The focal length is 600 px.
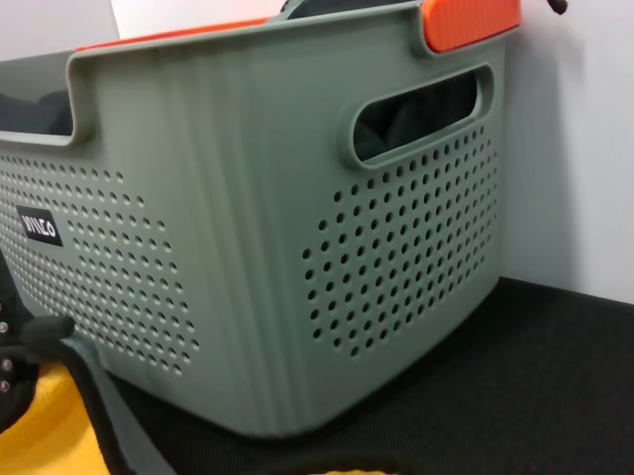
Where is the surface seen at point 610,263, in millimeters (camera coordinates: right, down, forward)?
(183, 15, 386)

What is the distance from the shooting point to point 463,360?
346 mm

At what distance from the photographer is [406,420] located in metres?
0.303

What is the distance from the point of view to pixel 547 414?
29.4cm

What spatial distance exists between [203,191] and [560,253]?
27.0 centimetres

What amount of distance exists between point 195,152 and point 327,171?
0.182 ft

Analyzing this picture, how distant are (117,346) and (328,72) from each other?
205mm

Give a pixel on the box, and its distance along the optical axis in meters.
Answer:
[248, 198], 0.237 meters

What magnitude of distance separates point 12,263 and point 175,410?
20.4 centimetres

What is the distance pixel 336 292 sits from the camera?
0.280 metres

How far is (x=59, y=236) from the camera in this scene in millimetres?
334

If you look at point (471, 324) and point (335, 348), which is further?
point (471, 324)

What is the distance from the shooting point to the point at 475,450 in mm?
277

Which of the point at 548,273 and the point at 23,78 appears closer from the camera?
the point at 548,273

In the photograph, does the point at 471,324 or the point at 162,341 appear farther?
the point at 471,324

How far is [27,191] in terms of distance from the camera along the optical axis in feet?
1.126

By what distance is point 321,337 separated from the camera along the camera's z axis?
0.923 feet

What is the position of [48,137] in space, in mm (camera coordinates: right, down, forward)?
(-134, -50, 294)
